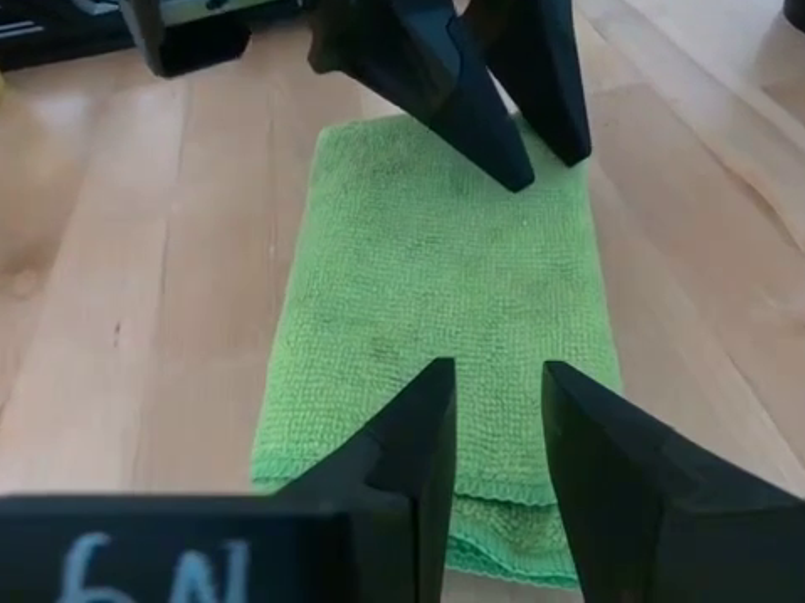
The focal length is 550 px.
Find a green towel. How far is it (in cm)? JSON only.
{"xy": [447, 266], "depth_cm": 17.1}
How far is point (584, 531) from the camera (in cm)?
8.2
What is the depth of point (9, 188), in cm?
26.9
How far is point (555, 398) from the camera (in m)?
0.094
